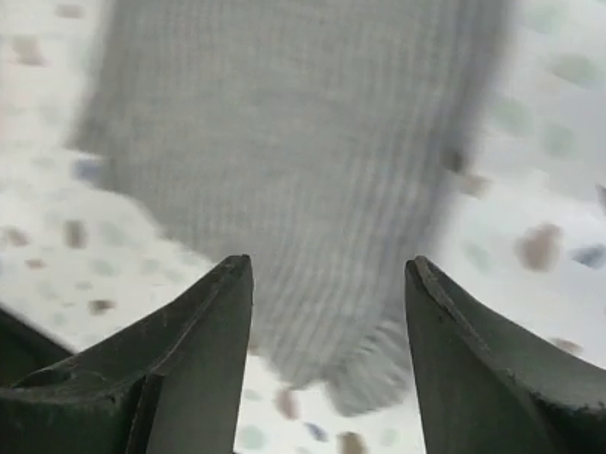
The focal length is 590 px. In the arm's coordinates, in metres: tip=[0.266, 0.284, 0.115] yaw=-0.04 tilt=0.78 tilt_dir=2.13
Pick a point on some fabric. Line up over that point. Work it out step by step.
Fabric: pixel (310, 6)
Spot straight below the gripper: (450, 185)
Gap right in the image ≈ -0.061 m
Gap up in the image ≈ 0.069 m
Image right, in the arm's axes = (cos(yaw), sin(yaw)) = (cos(-0.04), sin(-0.04)) = (0.999, -0.040)
Image up, in the arm's axes = (-sin(yaw), cos(yaw)) = (0.040, 0.999)
Move = gap right * image right + gap up * image up = -0.061 * (0.999, -0.040) + 0.069 * (0.040, 0.999) = (-0.058, 0.071) m
Goal = tip + move = (0.266, 0.284) + (-0.058, 0.071) = (0.208, 0.355) m
Length of the move = sqrt((-0.058)^2 + 0.071^2) = 0.092 m
Lined up to begin with (within 0.02 m)? 0.092 >= 0.02, so no
